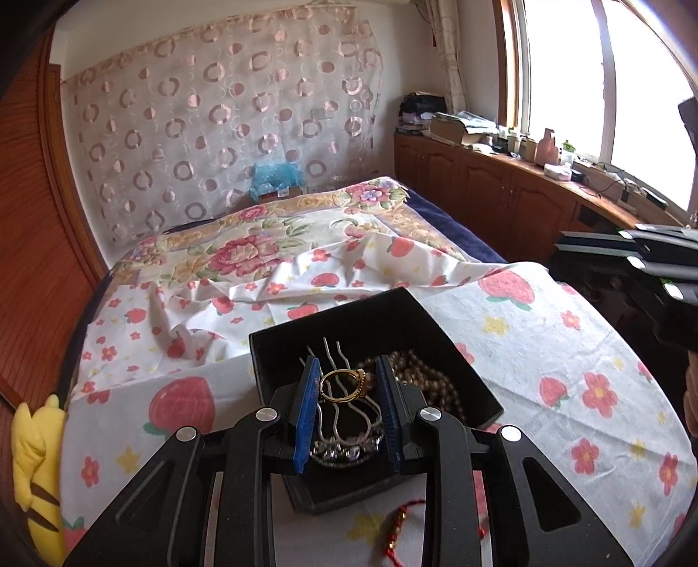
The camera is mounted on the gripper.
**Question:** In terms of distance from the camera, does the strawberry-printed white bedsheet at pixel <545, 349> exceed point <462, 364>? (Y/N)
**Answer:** Y

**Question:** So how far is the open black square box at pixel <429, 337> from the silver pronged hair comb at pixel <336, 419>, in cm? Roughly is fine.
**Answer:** Straight line: 9 cm.

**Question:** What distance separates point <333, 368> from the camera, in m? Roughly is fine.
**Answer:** I'd say 0.20 m.

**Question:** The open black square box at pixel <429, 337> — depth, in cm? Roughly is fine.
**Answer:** Close to 19 cm.

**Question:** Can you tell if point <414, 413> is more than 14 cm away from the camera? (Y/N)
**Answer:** N

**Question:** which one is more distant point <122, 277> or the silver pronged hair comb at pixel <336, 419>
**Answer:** point <122, 277>

